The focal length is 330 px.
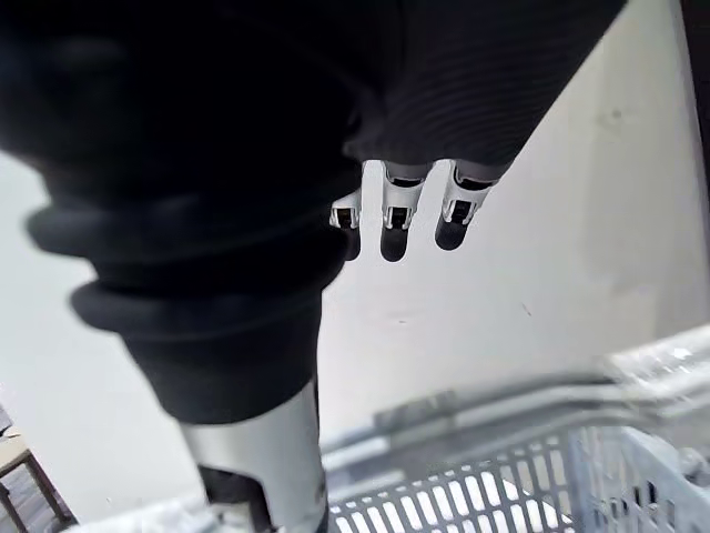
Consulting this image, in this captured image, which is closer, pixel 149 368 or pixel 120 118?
pixel 120 118

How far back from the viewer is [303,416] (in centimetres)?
8.4

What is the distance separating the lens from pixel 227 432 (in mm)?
76

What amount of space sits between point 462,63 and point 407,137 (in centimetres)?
1.9

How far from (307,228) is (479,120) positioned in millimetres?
45

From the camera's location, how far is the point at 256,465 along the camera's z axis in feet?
0.263

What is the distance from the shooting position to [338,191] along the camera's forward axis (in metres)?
0.064

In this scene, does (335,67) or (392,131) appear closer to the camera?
(335,67)

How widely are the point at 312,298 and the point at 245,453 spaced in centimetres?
4.3

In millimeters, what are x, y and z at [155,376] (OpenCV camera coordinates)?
(-38, 20, 67)

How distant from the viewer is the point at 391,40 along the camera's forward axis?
0.169 ft

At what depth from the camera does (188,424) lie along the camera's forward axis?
0.077 m

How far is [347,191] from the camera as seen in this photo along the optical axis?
0.066 m

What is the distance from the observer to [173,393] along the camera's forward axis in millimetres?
69

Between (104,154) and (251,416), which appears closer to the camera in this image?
(104,154)

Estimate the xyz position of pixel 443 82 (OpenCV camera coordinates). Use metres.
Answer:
(0.018, -0.036, 0.061)

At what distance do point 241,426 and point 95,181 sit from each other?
0.056 meters

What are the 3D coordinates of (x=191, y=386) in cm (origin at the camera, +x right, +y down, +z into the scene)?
(-3.1, 2.1, 6.7)

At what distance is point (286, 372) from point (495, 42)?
0.073 metres

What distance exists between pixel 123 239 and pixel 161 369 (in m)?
0.028

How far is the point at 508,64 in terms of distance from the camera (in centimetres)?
5.9
